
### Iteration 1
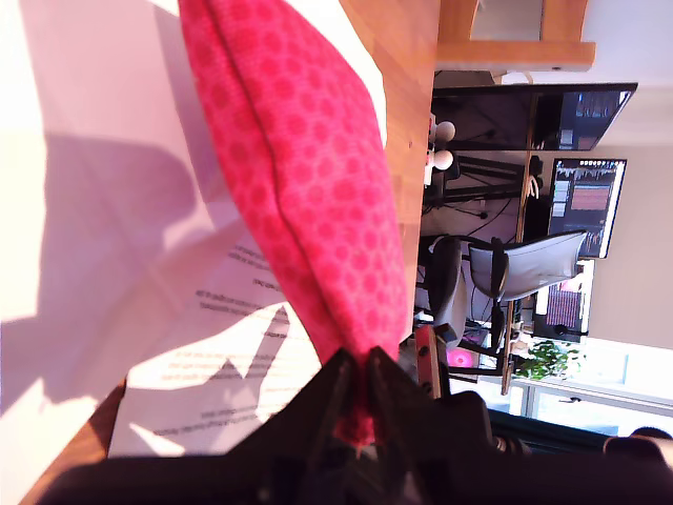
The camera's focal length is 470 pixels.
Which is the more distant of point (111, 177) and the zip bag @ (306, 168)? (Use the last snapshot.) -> Point (111, 177).

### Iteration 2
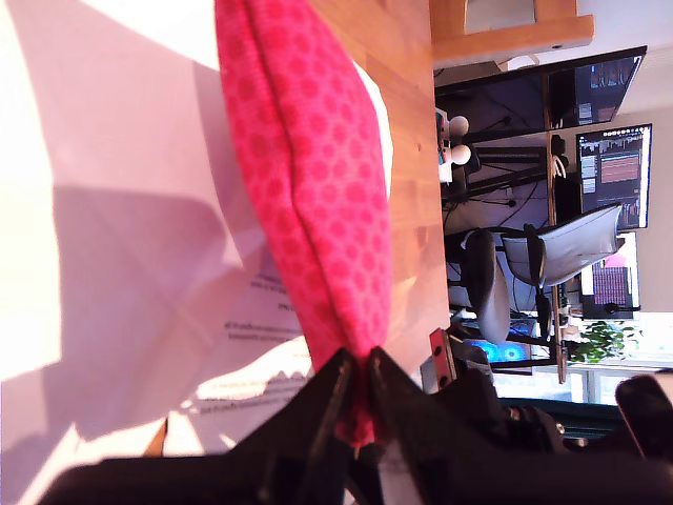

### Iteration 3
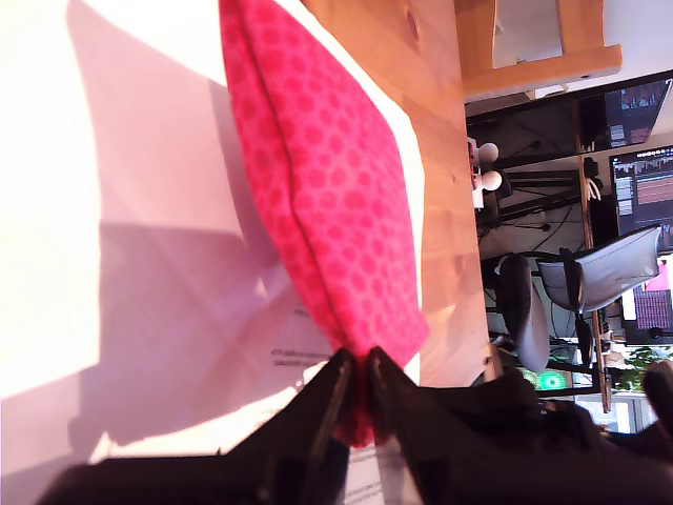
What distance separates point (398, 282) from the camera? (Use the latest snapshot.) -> Approximately 14.5 centimeters.

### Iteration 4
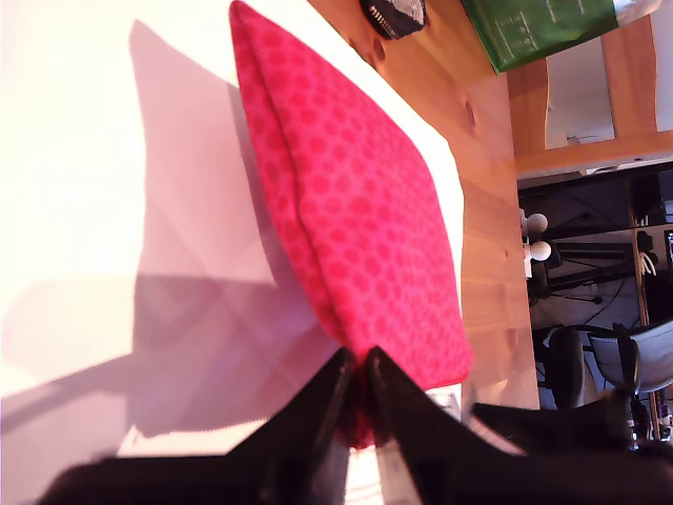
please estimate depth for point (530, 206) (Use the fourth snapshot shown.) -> Approximately 266.9 centimeters.
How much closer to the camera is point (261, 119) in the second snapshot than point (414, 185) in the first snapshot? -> 40.3 centimeters.
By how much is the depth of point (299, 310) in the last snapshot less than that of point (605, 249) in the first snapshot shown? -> 276.2 centimeters.
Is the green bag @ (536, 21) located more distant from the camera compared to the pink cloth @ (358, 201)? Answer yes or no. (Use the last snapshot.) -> Yes.
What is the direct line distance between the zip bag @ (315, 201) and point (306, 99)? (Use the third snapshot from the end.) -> Approximately 2.6 centimeters.
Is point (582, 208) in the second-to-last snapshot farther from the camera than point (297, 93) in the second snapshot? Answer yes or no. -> Yes.
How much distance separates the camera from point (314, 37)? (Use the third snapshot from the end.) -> Approximately 12.1 centimeters.
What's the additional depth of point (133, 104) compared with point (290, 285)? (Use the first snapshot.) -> Approximately 2.8 centimeters.
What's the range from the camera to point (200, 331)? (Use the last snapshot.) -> Approximately 17.1 centimeters.
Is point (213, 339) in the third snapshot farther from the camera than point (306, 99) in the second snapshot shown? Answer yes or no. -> Yes.
